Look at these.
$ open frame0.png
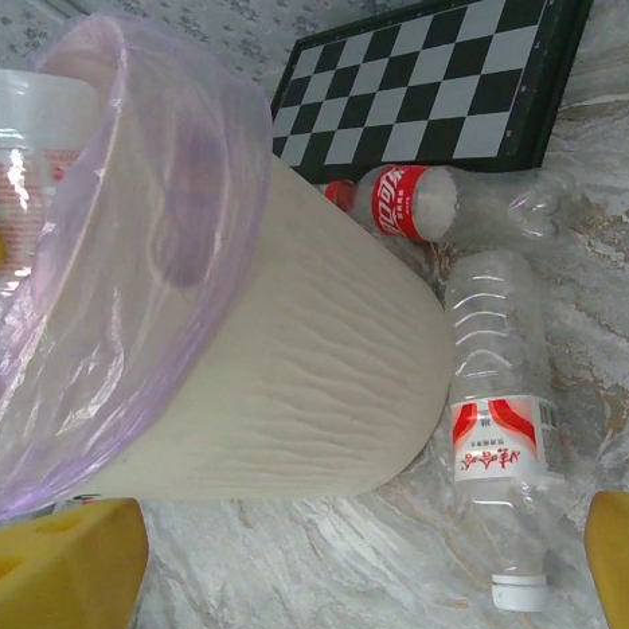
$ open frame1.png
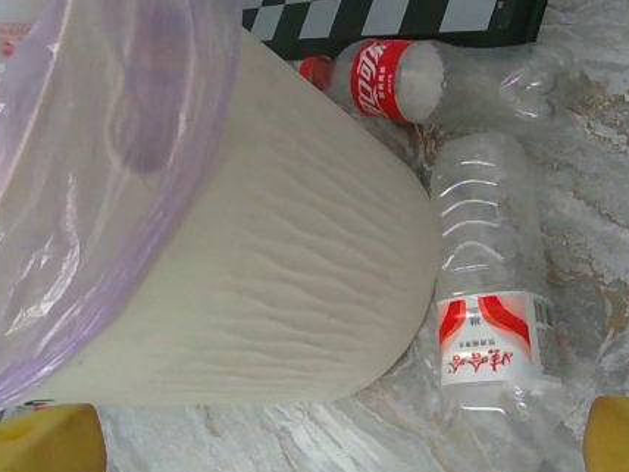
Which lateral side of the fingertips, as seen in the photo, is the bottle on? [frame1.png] right
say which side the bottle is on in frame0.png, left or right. right
